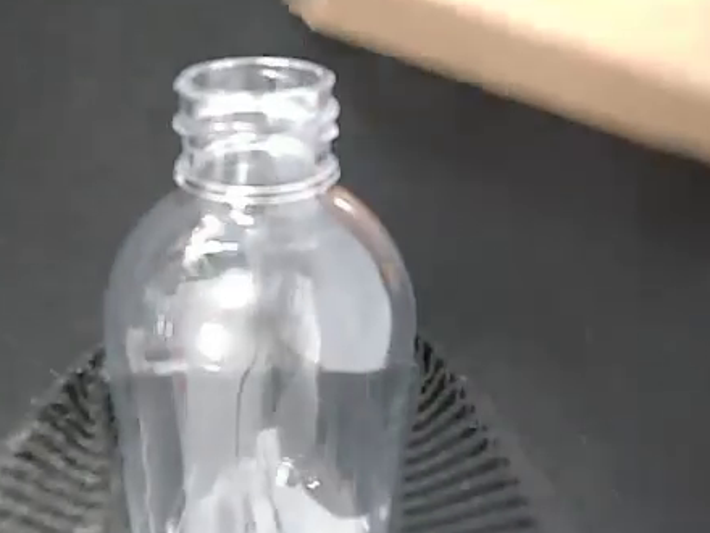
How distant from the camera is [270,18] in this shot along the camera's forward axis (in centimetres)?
17.7

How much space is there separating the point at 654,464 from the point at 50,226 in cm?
18.0

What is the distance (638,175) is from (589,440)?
7.6 cm

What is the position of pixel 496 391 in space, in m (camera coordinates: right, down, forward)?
(0.039, 0.035, 0.208)

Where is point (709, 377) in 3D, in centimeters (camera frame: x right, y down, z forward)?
(10.1, 3.2, 22.1)

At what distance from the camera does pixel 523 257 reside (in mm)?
206

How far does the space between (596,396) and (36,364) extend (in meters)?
0.15

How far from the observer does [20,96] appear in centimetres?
17.0

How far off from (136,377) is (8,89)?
0.10 m

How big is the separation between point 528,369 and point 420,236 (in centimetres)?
5.1

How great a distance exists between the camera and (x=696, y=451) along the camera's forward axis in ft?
0.73

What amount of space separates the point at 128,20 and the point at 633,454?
182 millimetres

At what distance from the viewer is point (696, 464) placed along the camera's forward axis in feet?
0.73

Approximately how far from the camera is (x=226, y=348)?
0.320 feet

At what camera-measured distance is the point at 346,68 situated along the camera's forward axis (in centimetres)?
18.8

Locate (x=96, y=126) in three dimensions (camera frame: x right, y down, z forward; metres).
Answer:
(-0.063, -0.034, 0.173)

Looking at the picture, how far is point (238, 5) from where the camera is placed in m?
0.17

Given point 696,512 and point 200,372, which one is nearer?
point 200,372

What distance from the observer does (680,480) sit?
22.3 centimetres

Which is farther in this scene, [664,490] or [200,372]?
[664,490]
